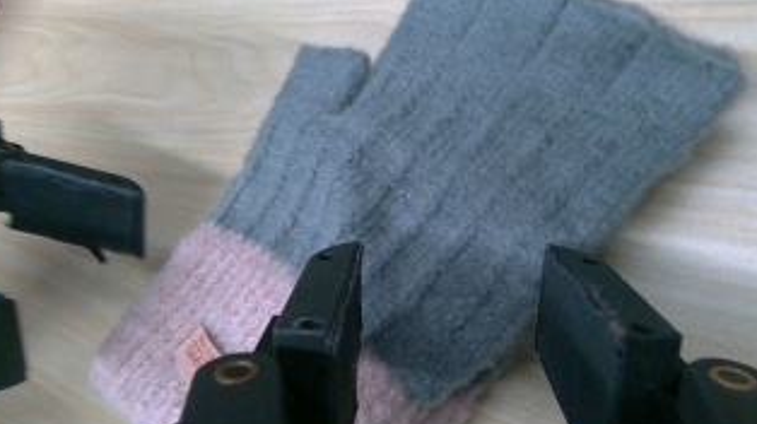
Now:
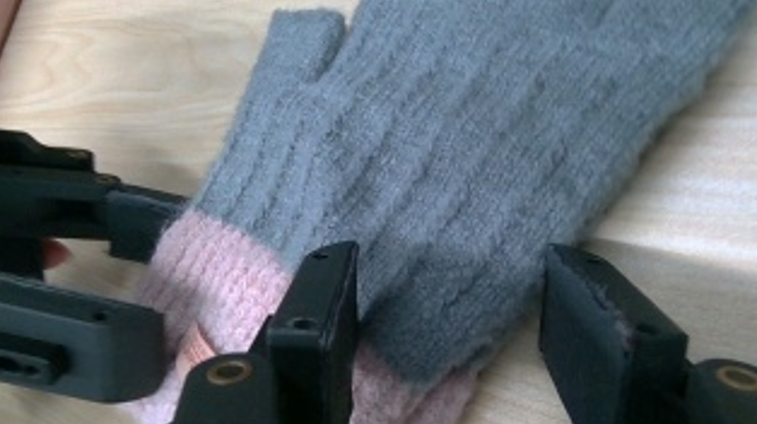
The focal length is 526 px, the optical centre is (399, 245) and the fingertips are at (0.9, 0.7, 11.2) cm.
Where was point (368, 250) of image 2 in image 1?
[379, 270]
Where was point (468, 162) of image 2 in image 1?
[479, 201]
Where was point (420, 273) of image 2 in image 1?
[429, 298]
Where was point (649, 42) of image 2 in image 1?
[647, 112]
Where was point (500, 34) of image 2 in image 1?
[515, 92]
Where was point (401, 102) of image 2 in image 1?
[421, 142]
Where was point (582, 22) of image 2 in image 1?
[589, 90]
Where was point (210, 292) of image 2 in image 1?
[224, 300]
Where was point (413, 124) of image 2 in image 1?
[431, 163]
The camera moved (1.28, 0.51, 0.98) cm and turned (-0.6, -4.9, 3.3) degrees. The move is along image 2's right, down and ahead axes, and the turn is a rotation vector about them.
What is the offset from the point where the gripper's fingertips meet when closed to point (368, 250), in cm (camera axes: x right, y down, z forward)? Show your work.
Match in image 1: (379, 270)
Lens distortion: small
Without the rotation = (379, 270) rotated by (0.6, 4.9, -3.3) degrees = (425, 264)
Parallax in x = 425 − 368 = 57 px
Pixels from centre = 425 − 399 = 26 px
Depth = (focal length × move right − pixels from centre × move ahead) / parallax = (526 × 1.28 − 26 × 0.98) / 57 = (673.28 − 25.48) / 57 = 647.8 / 57 = 11.4 cm
Right of the camera = (x − centre x) × depth / focal length = (368 − 399) × 11.4 / 526 = -0.7 cm
Down from the camera = (y − centre y) × depth / focal length = (250 − 245) × 11.4 / 526 = 0.1 cm
Offset = (right, down, depth) − fingertips = (-0.7, 0.1, 11.4) − (0.9, 0.7, 11.2) = (-1.6, -0.6, 0.2) cm
Between the fingers? yes
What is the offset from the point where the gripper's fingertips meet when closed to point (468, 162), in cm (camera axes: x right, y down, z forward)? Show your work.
Match in image 1: (479, 201)
Lens distortion: small
Without the rotation = (479, 201) rotated by (0.6, 4.9, -3.3) degrees = (523, 189)
Parallax in x = 523 − 468 = 55 px
Pixels from centre = 523 − 399 = 124 px
Depth = (focal length × move right − pixels from centre × move ahead) / parallax = (526 × 1.28 − 124 × 0.98) / 55 = (673.28 − 121.52) / 55 = 551.76 / 55 = 10.0 cm
Right of the camera = (x − centre x) × depth / focal length = (468 − 399) × 10.0 / 526 = 1.3 cm
Down from the camera = (y − centre y) × depth / focal length = (162 − 245) × 10.0 / 526 = -1.6 cm
Offset = (right, down, depth) − fingertips = (1.3, -1.6, 10.0) − (0.9, 0.7, 11.2) = (0.4, -2.3, -1.2) cm
Between the fingers? no
